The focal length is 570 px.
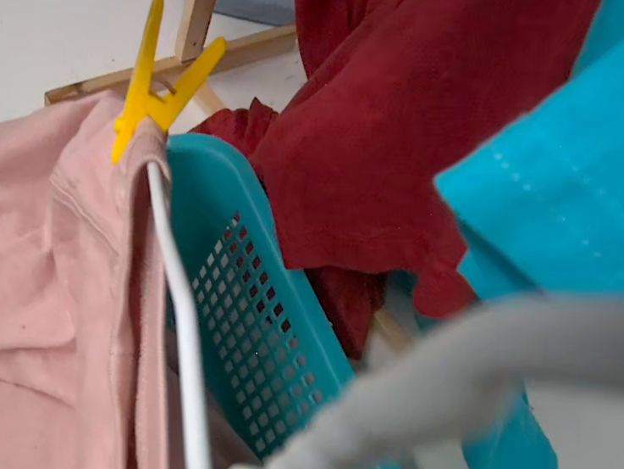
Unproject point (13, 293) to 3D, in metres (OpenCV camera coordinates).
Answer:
(-0.144, 0.026, 0.254)

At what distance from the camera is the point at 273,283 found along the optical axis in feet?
1.112

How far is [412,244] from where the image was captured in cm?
28.5

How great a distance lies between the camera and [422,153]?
25.2cm

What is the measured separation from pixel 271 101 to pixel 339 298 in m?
0.229

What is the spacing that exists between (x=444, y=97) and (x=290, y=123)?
0.081 meters

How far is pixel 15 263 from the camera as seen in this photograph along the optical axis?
0.258 metres

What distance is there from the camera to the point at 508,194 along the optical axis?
10.4 centimetres

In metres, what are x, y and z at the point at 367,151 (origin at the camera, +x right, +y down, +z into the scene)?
(0.022, -0.033, 0.261)

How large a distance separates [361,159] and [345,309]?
17.6 cm

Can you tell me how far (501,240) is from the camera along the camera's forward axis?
108 mm

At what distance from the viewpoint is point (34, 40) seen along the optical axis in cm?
50.0

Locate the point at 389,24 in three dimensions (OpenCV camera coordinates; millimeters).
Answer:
(29, -78, 249)

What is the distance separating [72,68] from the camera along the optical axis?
0.497 metres

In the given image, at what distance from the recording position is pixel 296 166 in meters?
0.285
